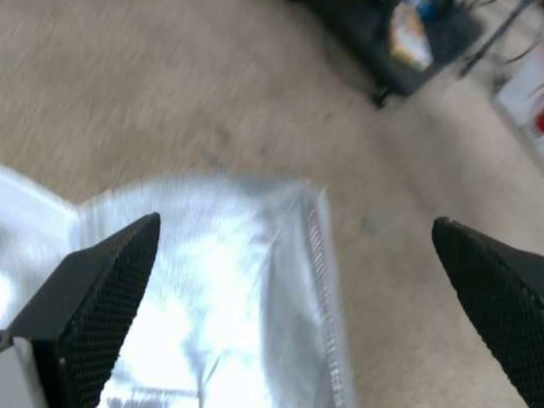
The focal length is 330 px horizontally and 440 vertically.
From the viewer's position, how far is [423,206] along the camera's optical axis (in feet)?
2.12

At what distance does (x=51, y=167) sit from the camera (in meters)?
0.40

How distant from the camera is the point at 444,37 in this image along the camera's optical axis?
2.904ft

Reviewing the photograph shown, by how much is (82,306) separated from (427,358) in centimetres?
51.6

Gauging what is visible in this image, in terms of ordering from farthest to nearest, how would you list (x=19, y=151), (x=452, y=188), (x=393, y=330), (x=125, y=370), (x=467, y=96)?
(x=467, y=96) → (x=452, y=188) → (x=393, y=330) → (x=19, y=151) → (x=125, y=370)

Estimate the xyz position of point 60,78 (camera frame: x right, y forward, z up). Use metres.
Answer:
(-0.312, 0.479, 0.138)

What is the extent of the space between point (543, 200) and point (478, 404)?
1.858ft

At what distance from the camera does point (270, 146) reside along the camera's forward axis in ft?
1.88

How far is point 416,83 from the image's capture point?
75.5cm

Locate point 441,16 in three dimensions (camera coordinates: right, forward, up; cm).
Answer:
(48.8, 95.5, 40.3)

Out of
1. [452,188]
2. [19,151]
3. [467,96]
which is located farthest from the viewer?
[467,96]

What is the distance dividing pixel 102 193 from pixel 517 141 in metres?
1.05

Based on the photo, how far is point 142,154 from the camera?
1.545 feet

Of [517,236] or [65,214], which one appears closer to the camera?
[65,214]

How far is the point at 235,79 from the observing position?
0.62 meters

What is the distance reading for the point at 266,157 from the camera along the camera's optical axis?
0.56 metres

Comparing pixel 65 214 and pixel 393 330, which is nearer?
pixel 65 214

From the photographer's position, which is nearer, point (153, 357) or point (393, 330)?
point (153, 357)

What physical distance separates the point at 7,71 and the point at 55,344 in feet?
1.74

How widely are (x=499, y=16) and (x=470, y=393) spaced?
136.0 cm

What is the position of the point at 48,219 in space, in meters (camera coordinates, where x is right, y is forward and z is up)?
(-0.252, 0.366, -0.013)

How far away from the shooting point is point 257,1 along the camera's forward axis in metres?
0.79

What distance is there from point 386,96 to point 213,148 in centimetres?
45.3
